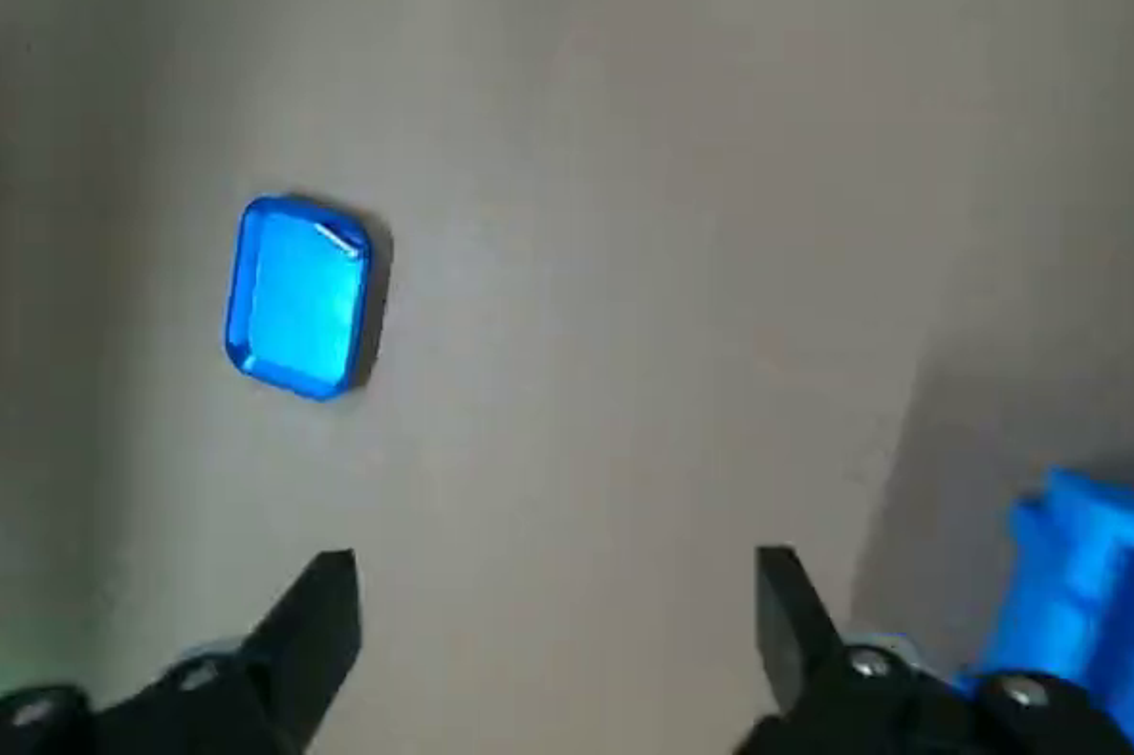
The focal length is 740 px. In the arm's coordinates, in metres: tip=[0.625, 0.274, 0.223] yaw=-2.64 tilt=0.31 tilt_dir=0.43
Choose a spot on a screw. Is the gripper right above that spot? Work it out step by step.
Screw: pixel (1027, 692)
Where the gripper would land: (726, 368)
Offset right in the image ≈ 0.077 m
Offset up in the image ≈ 0.012 m (measured parallel to the ground, though from here the point appears below the landing spot)
Image right, in the arm's axes = (cos(yaw), sin(yaw)) = (cos(-2.64), sin(-2.64)) = (-0.877, -0.481)
Image up, in the arm's axes = (-sin(yaw), cos(yaw)) = (0.481, -0.877)
Move = offset right * image right + offset up * image up = 0.077 * (-0.877, -0.481) + 0.012 * (0.481, -0.877) = (-0.062, -0.048) m
Target = tip + move = (0.625, 0.274) + (-0.062, -0.048) = (0.563, 0.226) m
Distance to move = sqrt((-0.062)^2 + (-0.048)^2) = 0.078 m
Lined up (within 0.02 m)? 0.078 >= 0.02, so no
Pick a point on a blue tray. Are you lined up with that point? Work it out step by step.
Blue tray: pixel (297, 304)
Where the gripper would land: (726, 368)
Offset right in the image ≈ -0.254 m
Offset up in the image ≈ 0.025 m
Image right, in the arm's axes = (cos(yaw), sin(yaw)) = (cos(-2.64), sin(-2.64)) = (-0.877, -0.481)
Image up, in the arm's axes = (-sin(yaw), cos(yaw)) = (0.481, -0.877)
Move = offset right * image right + offset up * image up = -0.254 * (-0.877, -0.481) + 0.025 * (0.481, -0.877) = (0.235, 0.100) m
Target = tip + move = (0.625, 0.274) + (0.235, 0.100) = (0.860, 0.374) m
Distance to move = sqrt(0.235^2 + 0.100^2) = 0.255 m
Lined up (within 0.02 m)? 0.255 >= 0.02, so no
